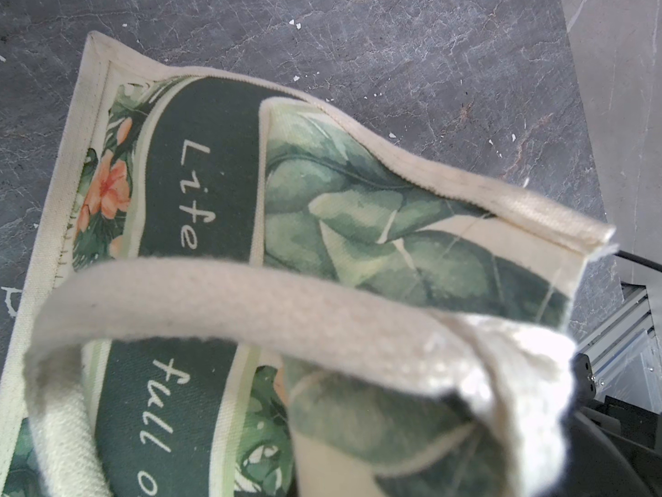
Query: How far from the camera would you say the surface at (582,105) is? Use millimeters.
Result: 517 millimeters
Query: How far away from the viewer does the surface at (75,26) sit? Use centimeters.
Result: 24.5 centimeters
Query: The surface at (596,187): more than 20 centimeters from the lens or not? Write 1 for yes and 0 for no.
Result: 1
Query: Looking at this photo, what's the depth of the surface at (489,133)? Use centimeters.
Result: 41.0 centimeters
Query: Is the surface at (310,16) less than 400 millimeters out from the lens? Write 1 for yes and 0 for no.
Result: 1
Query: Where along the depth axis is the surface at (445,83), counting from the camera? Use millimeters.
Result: 382 millimeters
